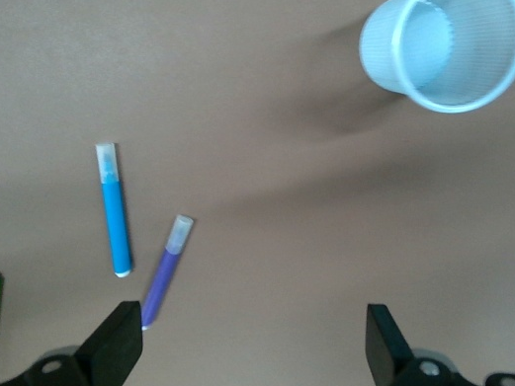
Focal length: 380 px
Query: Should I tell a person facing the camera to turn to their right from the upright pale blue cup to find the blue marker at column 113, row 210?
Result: Yes.
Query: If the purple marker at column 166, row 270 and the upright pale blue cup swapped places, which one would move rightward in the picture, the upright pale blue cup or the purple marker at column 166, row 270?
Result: The purple marker.
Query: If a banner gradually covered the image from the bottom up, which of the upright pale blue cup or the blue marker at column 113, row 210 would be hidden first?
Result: The blue marker.
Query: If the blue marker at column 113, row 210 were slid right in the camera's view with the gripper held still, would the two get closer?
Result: Yes.
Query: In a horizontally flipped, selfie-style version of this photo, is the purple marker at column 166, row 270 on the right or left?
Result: Right.
